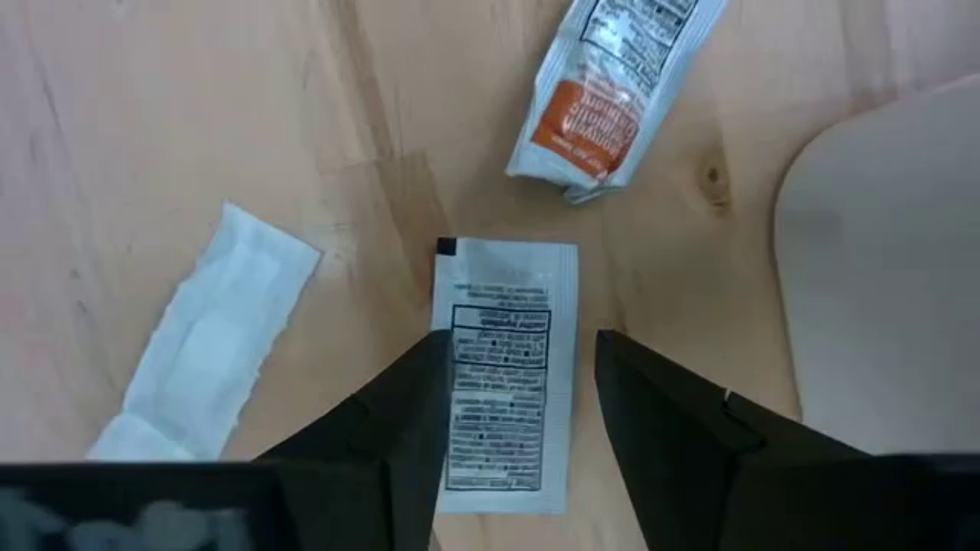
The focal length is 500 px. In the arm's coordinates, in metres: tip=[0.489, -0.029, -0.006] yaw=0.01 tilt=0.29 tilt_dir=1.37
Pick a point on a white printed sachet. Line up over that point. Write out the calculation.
White printed sachet: at (506, 360)
Going straight down, the gripper lands at: (535, 357)
Error right in the picture ≈ -0.006 m
Error up in the picture ≈ 0.000 m
Picture right, in the arm's axes = (cos(yaw), sin(yaw)) = (cos(0.01), sin(0.01)) = (1.000, 0.010)
Picture up, in the arm's axes = (-sin(yaw), cos(yaw)) = (-0.010, 1.000)
Move = error right * picture right + error up * picture up = -0.006 * (1.000, 0.010) + 0.000 * (-0.010, 1.000) = (-0.006, 0.000) m
Goal = tip + move = (0.489, -0.029) + (-0.006, 0.000) = (0.483, -0.029) m
Distance to move = sqrt((-0.006)^2 + 0.000^2) = 0.006 m
Lined up before moving (within 0.02 m)? 0.006 < 0.02, so yes
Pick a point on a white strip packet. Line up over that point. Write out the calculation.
White strip packet: at (207, 329)
Going straight down, the gripper lands at: (535, 357)
Error right in the picture ≈ -0.068 m
Error up in the picture ≈ 0.008 m
Picture right, in the arm's axes = (cos(yaw), sin(yaw)) = (cos(0.01), sin(0.01)) = (1.000, 0.010)
Picture up, in the arm's axes = (-sin(yaw), cos(yaw)) = (-0.010, 1.000)
Move = error right * picture right + error up * picture up = -0.068 * (1.000, 0.010) + 0.008 * (-0.010, 1.000) = (-0.068, 0.007) m
Goal = tip + move = (0.489, -0.029) + (-0.068, 0.007) = (0.421, -0.022) m
Distance to move = sqrt((-0.068)^2 + 0.007^2) = 0.068 m
Lined up before moving (within 0.02 m)? 0.068 >= 0.02, so no
